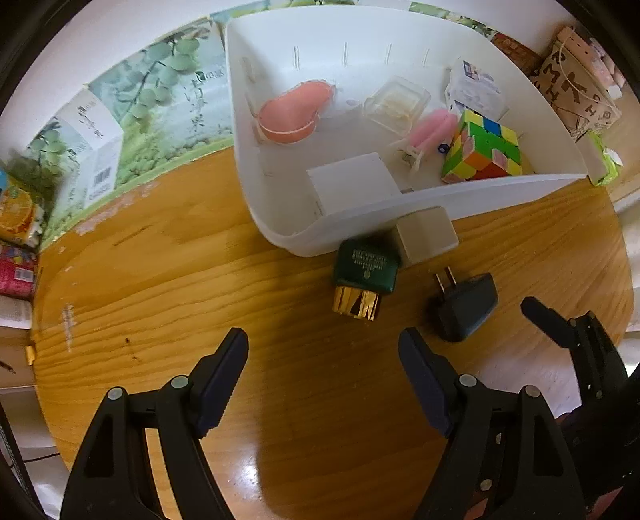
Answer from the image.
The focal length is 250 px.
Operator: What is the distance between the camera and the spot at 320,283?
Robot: About 17.6 cm
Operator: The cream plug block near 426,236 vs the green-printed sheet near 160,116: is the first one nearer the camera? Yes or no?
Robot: Yes
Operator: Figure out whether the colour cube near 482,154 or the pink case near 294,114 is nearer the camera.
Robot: The colour cube
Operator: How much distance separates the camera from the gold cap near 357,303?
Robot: About 14.2 cm
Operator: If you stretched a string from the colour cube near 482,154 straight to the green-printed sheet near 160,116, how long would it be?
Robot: About 33.4 cm
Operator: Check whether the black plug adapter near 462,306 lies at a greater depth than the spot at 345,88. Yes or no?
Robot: No
